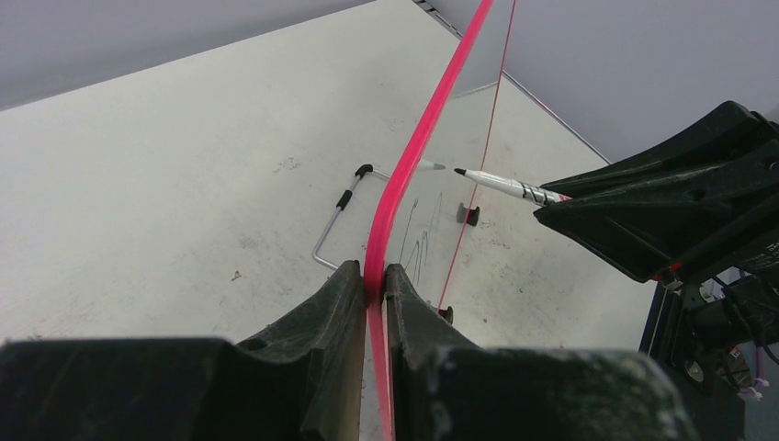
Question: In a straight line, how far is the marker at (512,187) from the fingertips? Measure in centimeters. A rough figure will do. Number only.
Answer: 13

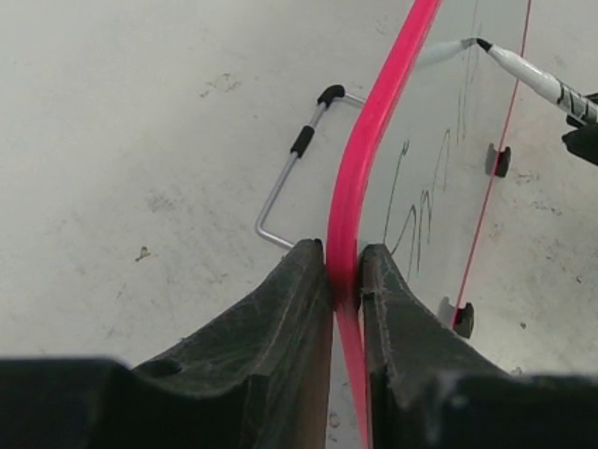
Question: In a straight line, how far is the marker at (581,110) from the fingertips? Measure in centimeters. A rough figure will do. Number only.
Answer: 16

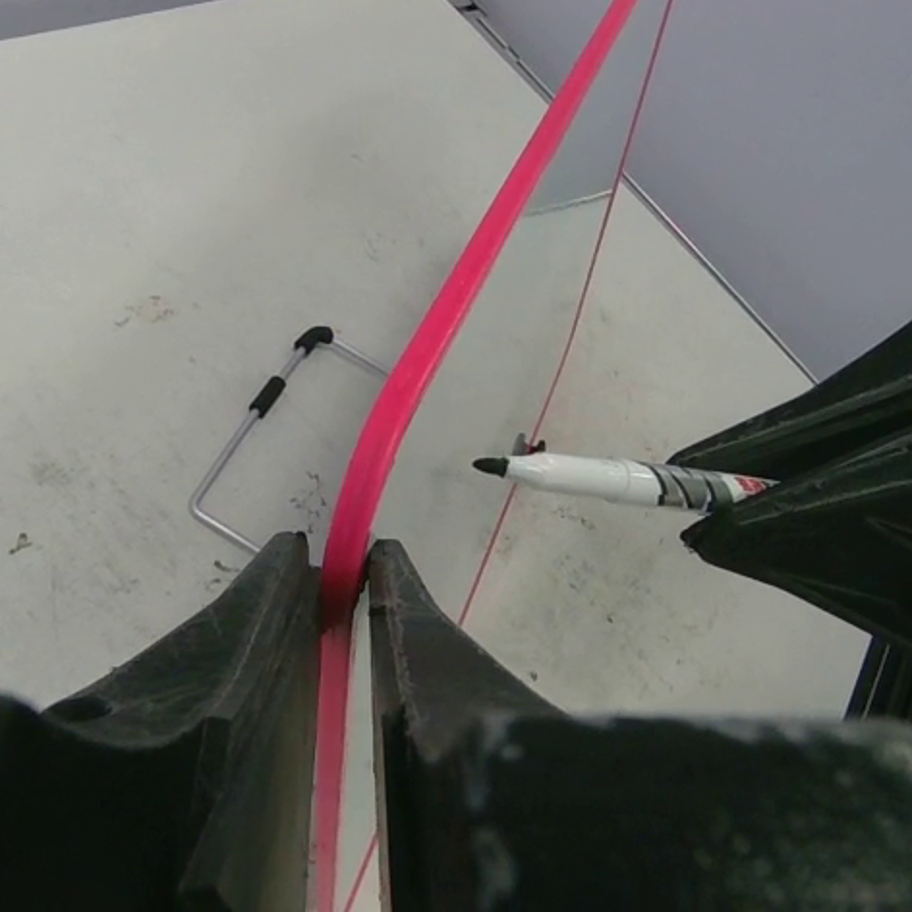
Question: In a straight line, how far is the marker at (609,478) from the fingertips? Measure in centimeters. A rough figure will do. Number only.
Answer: 6

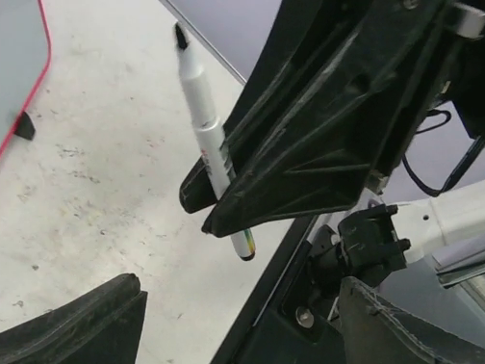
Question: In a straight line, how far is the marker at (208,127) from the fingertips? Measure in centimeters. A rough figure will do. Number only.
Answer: 6

